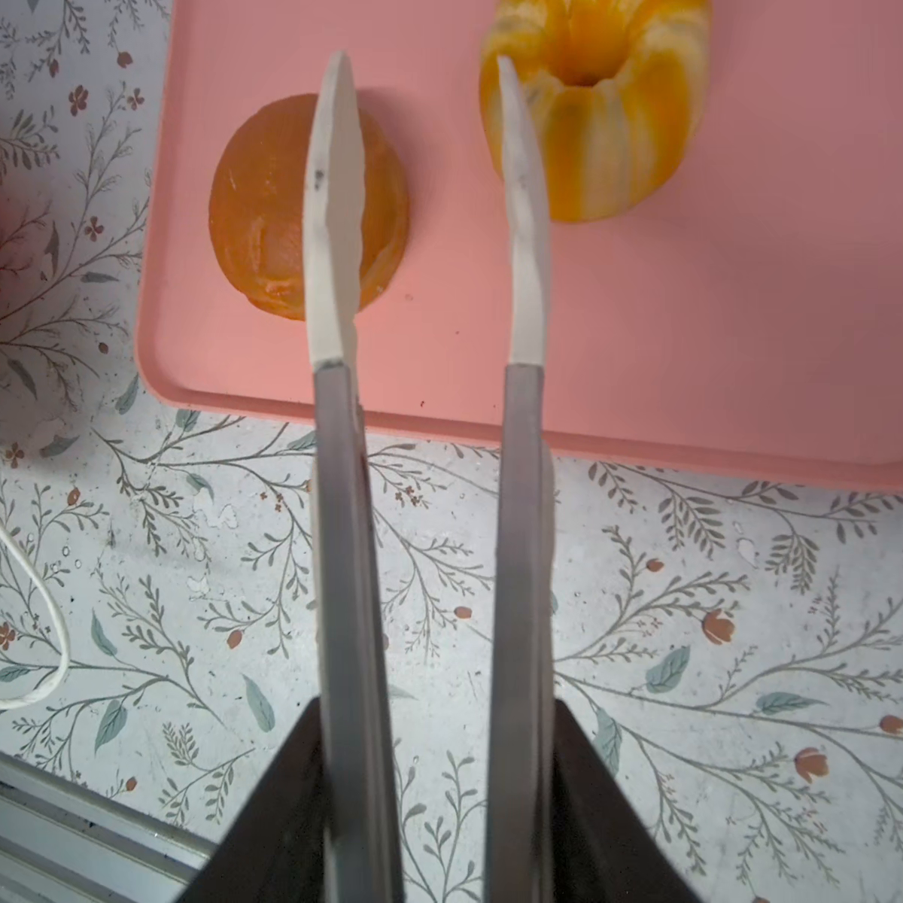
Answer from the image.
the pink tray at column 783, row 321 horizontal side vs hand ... right
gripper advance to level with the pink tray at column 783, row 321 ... 0.14 metres
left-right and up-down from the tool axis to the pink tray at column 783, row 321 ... right by 0.14 metres and up by 0.04 metres
